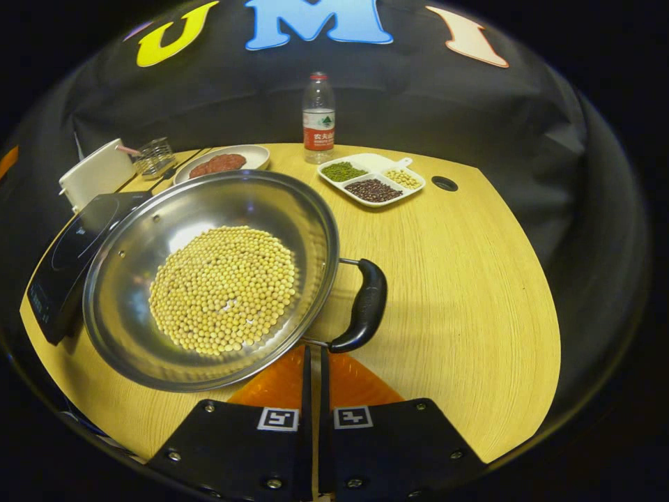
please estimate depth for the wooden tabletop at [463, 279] 23.0 centimeters
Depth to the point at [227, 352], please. 15.5 centimeters
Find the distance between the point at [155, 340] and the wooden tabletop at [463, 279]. 33.9 centimeters
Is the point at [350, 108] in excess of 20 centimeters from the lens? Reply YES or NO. YES
